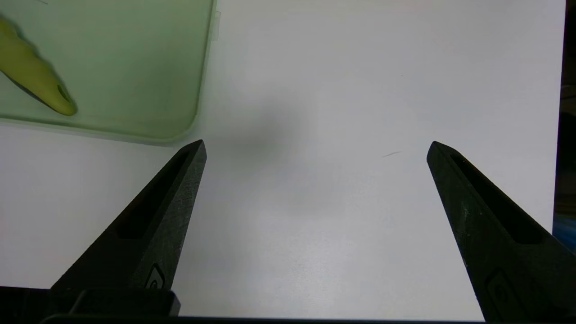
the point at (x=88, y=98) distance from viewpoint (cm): 27
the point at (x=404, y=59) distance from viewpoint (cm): 31
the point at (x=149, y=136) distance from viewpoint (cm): 27
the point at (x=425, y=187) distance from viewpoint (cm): 31
